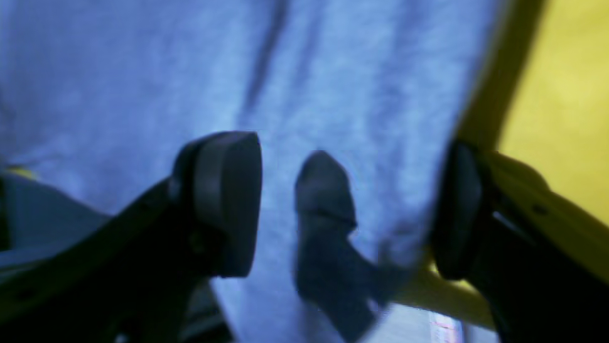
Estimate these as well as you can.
### Let me know the depth of pixel (73,284). Roughly is fine. Reply in plain English.
It's roughly 6 cm from the lens.

### What's the z-distance of pixel (493,35) from the camera? Roughly is fine. Reply in plain English.
Maybe 8 cm.

### Pixel (517,1) is how far from the camera? Roughly is fine. Reply in plain English.
About 8 cm from the camera.

### Depth to pixel (485,112), please. Roughly is fine. Reply in plain English.
8 cm from the camera.

### What's the depth to pixel (112,235)? Roughly is fine. Reply in plain English.
Somewhere near 7 cm.

### If I'm looking through this camera, how far away is pixel (517,44)? Roughly is fine. Reply in plain English.
The depth is 8 cm.

### how far is it pixel (517,44) to pixel (517,1)
Roughly is fine. Reply in plain English.
Somewhere around 1 cm.

### How far is pixel (561,94) from me, looking through this camera? Roughly is fine. Reply in plain English.
Maybe 8 cm.

